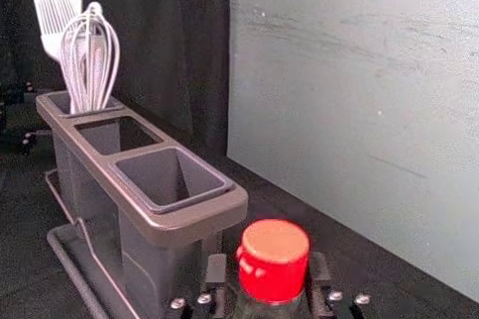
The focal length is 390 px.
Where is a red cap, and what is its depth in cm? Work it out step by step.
Pixel: (272, 255)
Edges: (267, 301), (276, 220)
Size in pixels = sqrt((276 - 267)^2 + (301 - 220)^2) = 81 px
Physical size: about 3.5 cm
Distance = focal length * physical size / size in pixels = 390 * 3.5 / 81 = 16.9 cm
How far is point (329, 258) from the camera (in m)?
0.409
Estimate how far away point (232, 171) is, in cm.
56.5
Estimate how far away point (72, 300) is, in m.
0.337
